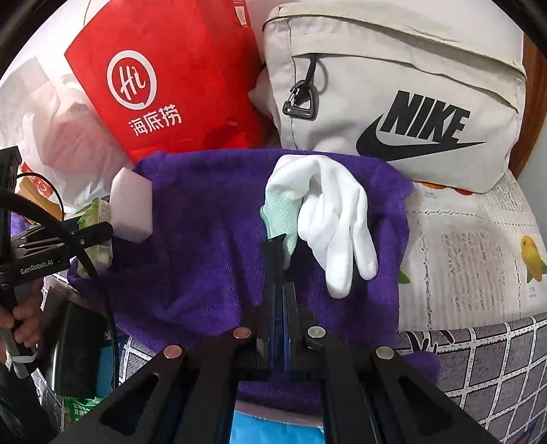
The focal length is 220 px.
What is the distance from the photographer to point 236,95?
0.207 metres

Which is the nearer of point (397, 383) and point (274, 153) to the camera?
point (397, 383)

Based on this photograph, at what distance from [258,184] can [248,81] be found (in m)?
0.126

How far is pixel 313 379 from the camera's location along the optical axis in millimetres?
61

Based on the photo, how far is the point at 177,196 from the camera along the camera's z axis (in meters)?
0.256

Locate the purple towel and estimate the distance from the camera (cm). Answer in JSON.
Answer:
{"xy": [209, 240], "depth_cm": 20.8}

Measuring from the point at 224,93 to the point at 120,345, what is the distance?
11.04 inches

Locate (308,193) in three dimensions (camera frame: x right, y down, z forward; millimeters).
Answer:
(25, -20, 155)

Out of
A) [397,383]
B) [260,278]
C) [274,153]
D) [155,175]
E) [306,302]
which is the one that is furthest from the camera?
[155,175]

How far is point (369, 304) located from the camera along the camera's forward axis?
0.126 metres

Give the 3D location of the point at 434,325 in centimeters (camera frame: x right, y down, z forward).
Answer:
(12.7, 8.0, 12.5)

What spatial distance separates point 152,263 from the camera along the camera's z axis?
200 millimetres

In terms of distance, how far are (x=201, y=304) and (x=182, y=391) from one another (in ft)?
0.397

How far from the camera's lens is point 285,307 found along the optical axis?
0.308ft

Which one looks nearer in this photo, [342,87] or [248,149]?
[342,87]

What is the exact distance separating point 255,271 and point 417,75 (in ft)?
0.748

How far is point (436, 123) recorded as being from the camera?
145mm

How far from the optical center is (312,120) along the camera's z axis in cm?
18.9
